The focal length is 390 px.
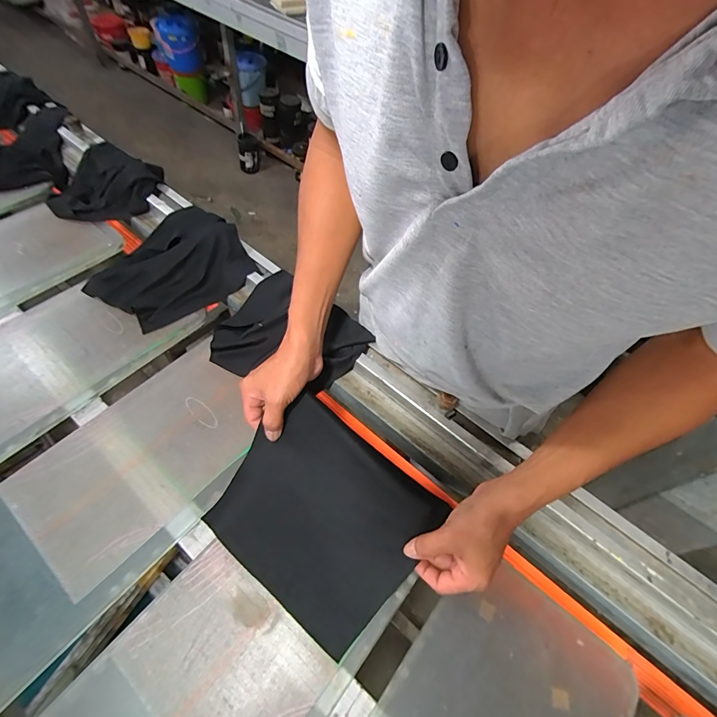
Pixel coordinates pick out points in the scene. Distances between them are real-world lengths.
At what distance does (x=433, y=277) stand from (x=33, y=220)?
719 millimetres

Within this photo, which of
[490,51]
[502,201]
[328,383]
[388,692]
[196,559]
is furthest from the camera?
[328,383]

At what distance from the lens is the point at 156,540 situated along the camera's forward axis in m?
0.425

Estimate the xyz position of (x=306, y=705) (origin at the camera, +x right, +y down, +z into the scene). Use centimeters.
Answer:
(-4.7, 31.8, 36.1)

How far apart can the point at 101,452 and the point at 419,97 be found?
1.631ft

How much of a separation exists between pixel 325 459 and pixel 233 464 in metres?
0.113

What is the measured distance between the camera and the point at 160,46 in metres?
2.046

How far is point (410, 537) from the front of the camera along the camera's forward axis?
0.431 meters

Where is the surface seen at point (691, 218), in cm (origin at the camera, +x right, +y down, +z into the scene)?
(15.4, -6.5, 18.2)

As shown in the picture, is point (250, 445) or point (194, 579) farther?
point (250, 445)

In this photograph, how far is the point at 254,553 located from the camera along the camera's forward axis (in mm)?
430

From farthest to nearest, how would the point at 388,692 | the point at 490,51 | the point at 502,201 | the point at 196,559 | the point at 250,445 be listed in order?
1. the point at 250,445
2. the point at 196,559
3. the point at 388,692
4. the point at 502,201
5. the point at 490,51

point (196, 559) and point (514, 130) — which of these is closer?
point (514, 130)

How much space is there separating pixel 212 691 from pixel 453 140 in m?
0.484

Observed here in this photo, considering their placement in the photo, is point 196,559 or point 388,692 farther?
point 196,559

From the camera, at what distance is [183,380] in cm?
53.4

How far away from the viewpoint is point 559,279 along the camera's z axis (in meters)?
0.238

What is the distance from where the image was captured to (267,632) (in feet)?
1.280

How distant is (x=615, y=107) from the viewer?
0.152m

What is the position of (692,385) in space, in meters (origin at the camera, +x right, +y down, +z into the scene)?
(0.287, 0.023, 0.337)

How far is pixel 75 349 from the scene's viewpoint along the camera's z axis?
54.0 centimetres

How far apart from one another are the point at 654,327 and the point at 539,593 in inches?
12.93

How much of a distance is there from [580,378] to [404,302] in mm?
195
